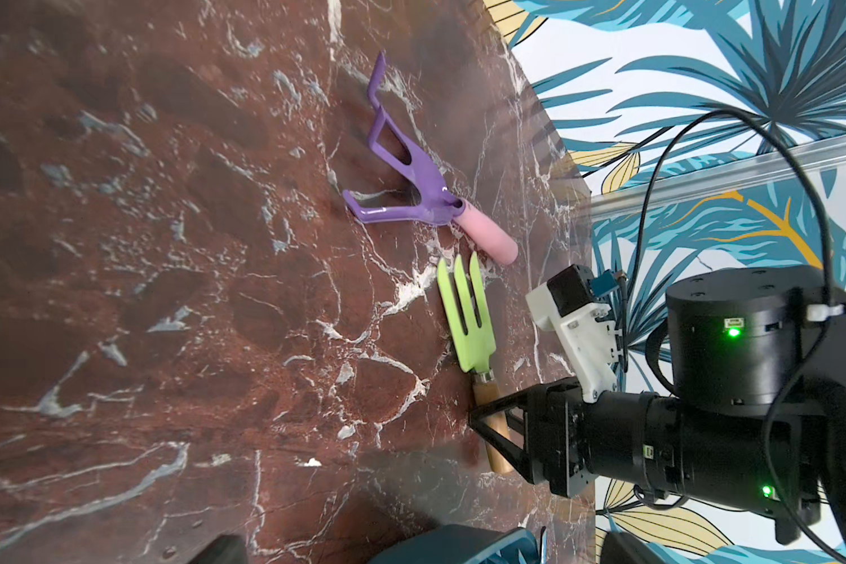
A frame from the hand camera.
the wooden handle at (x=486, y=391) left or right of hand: right
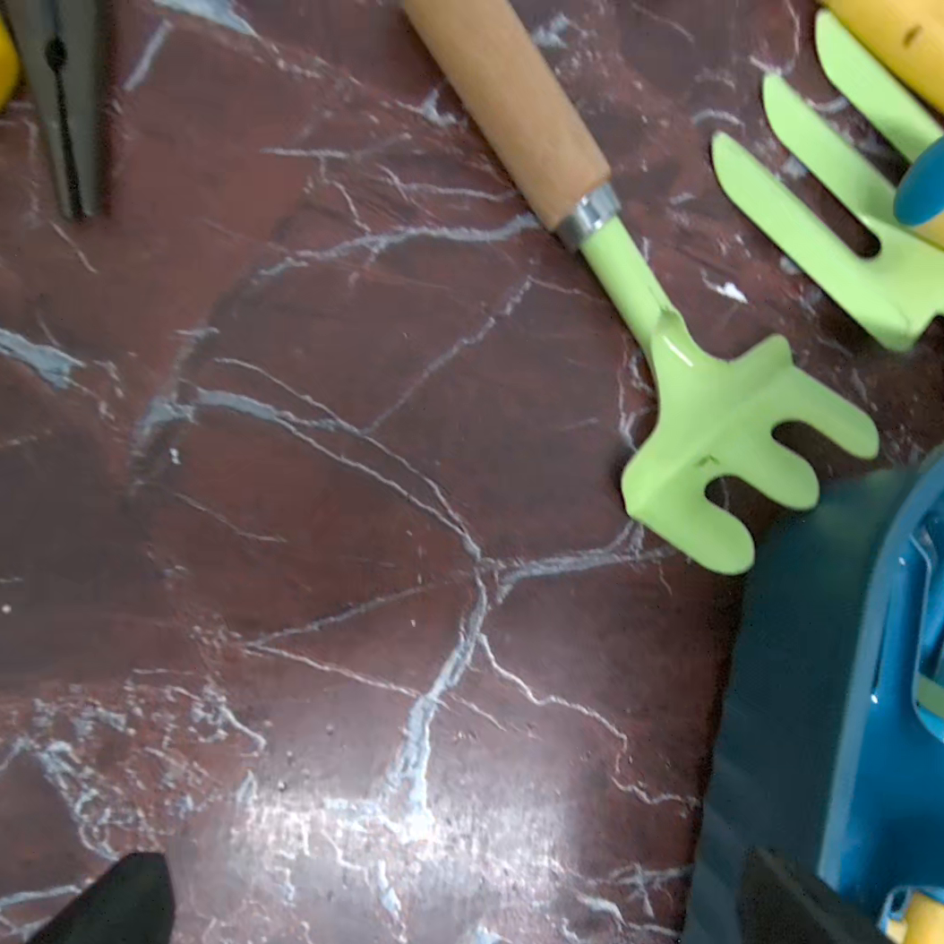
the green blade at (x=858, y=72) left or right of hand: right
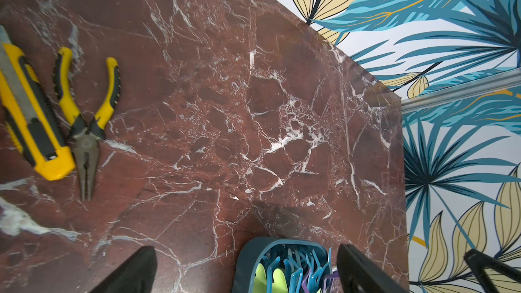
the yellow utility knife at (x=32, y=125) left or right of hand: left
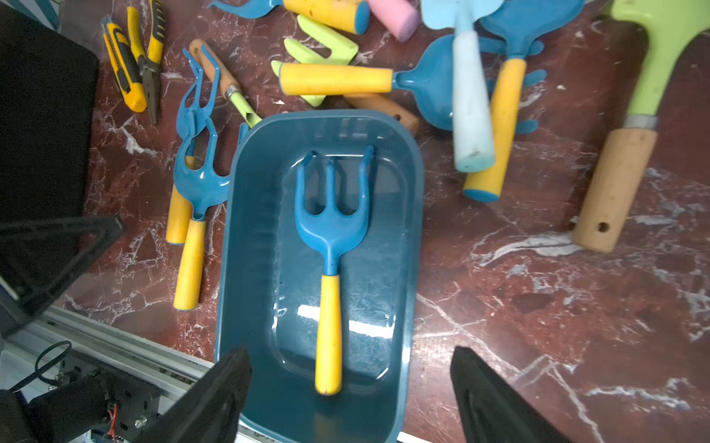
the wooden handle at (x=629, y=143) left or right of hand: right
